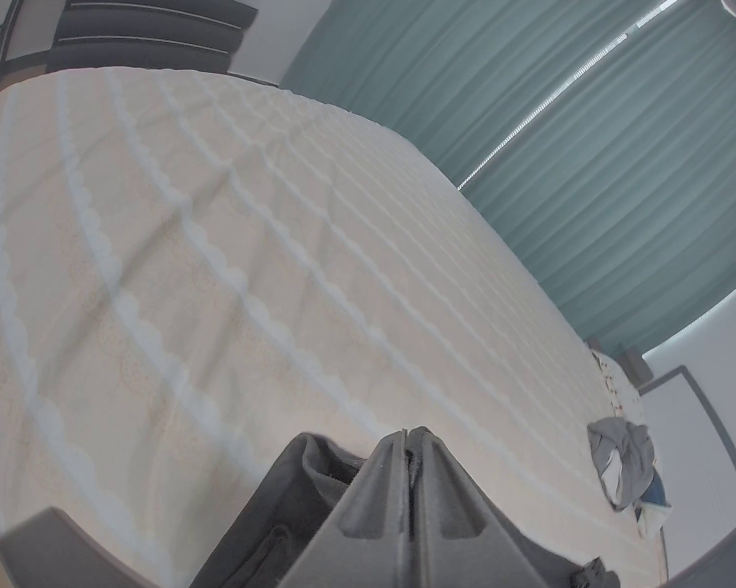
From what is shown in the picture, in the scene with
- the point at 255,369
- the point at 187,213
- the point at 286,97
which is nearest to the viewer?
the point at 255,369

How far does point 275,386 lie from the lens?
6.57 inches

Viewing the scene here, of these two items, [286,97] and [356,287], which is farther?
[286,97]

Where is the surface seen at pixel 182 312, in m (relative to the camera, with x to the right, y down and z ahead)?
(-0.125, 0.011, 0.157)

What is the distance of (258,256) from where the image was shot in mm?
222

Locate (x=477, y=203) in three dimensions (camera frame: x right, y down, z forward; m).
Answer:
(0.645, -0.557, 1.415)

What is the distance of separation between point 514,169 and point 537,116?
0.35 m

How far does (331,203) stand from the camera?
0.34 m

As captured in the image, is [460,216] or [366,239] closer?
[366,239]

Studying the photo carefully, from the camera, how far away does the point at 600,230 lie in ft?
3.66

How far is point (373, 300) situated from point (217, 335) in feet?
0.52

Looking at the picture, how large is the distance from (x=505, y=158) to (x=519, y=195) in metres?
0.23

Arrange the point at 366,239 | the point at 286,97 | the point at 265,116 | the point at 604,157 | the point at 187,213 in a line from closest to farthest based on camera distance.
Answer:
the point at 187,213
the point at 366,239
the point at 265,116
the point at 286,97
the point at 604,157

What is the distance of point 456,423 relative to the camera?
0.773 feet

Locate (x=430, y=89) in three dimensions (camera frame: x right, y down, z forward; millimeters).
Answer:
(333, -1262, 1306)

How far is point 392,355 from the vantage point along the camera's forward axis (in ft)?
0.81

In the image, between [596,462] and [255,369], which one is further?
[596,462]

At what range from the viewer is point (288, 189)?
30.8 centimetres

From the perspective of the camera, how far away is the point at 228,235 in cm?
21.5

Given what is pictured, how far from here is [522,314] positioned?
580mm

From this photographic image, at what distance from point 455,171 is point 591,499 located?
161.2 cm

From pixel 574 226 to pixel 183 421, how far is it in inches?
68.62

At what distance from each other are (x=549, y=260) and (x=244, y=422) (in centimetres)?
168.9
